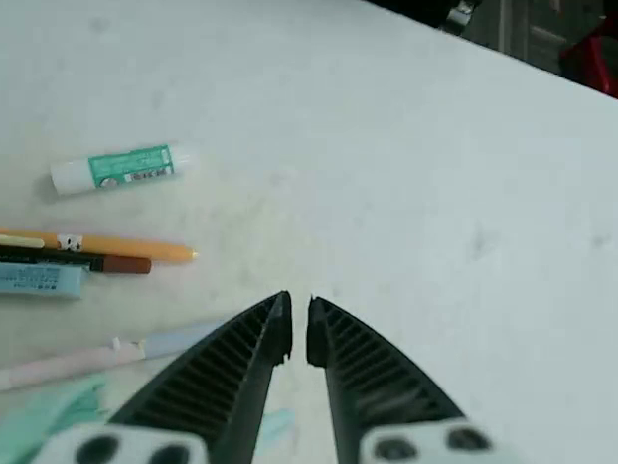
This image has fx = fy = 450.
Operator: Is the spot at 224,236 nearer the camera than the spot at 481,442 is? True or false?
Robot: False
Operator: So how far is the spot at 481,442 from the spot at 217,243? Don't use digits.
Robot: Twenty-four centimetres
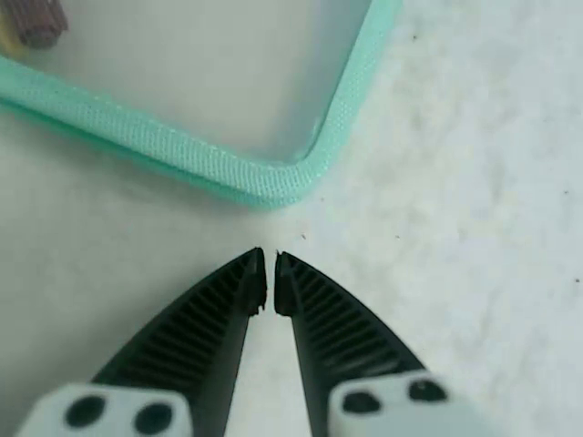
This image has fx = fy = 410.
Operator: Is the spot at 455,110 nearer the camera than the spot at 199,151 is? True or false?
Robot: False
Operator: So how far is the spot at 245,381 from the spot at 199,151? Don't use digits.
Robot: Nine centimetres
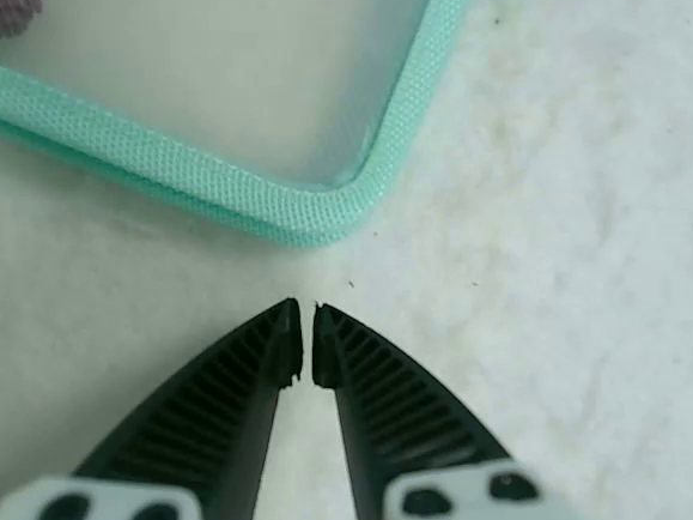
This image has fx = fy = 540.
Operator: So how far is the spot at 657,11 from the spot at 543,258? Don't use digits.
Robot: Ten centimetres
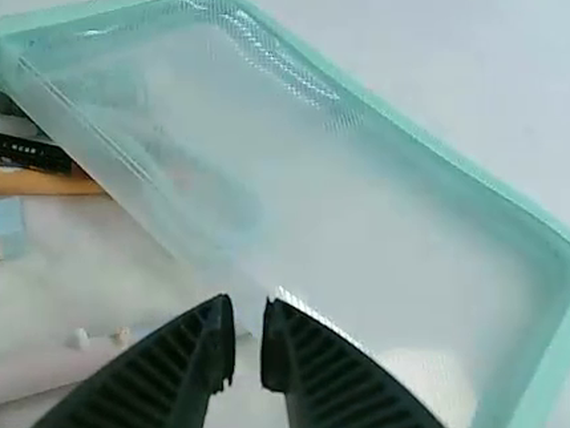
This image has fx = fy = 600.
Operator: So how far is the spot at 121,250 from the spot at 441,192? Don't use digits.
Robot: Fourteen centimetres
